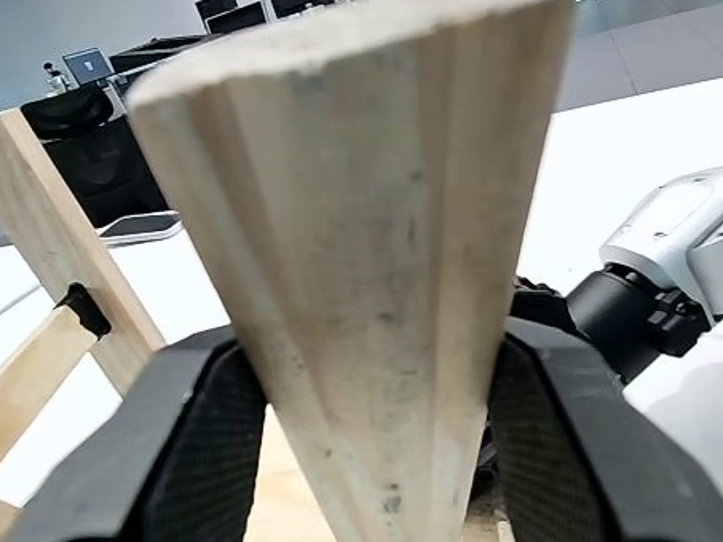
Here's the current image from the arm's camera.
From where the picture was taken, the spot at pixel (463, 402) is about 0.088 m away.
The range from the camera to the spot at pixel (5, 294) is 0.745 m.
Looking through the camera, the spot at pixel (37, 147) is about 0.217 m away.
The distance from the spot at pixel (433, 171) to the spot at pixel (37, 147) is 0.220 m.
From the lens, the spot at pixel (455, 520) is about 0.126 m away.
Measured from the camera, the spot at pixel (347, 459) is 0.096 m away.
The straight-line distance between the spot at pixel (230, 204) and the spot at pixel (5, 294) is 0.861 m.
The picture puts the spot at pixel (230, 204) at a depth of 0.064 m.
